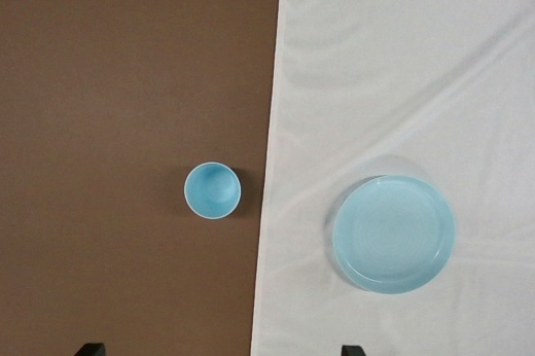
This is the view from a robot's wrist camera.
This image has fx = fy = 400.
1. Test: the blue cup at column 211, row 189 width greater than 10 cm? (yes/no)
no
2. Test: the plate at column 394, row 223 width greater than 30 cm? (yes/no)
no
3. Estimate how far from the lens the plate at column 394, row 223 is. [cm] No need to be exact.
about 61 cm
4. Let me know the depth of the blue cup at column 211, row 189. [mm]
about 614 mm
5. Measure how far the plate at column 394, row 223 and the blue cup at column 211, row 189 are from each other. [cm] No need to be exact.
about 29 cm
